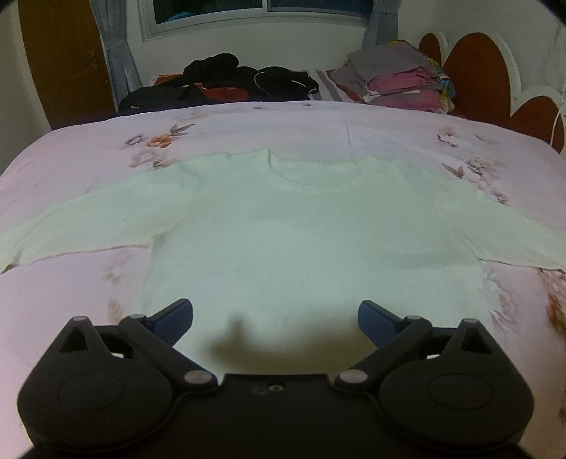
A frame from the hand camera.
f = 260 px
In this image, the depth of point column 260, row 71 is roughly 108 cm.
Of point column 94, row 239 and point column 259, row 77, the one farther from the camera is point column 259, row 77.
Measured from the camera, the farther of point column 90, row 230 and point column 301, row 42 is point column 301, row 42.
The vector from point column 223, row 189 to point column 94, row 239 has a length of 18 cm.
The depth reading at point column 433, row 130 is 45 cm.
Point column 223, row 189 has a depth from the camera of 33 cm.
